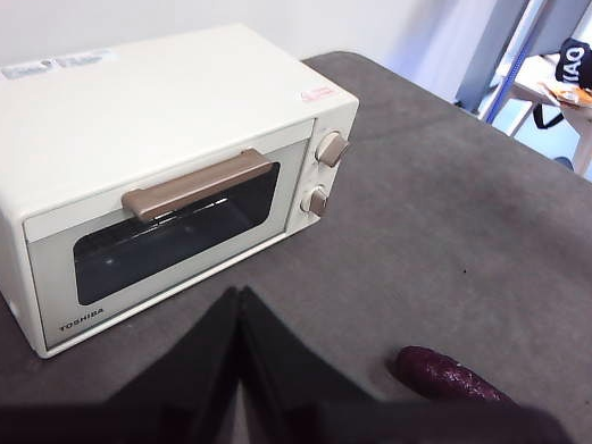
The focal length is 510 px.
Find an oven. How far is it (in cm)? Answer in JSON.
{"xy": [150, 173], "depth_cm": 40.6}
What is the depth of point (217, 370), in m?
0.090
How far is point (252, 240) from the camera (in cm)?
58.2
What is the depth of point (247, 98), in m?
0.508
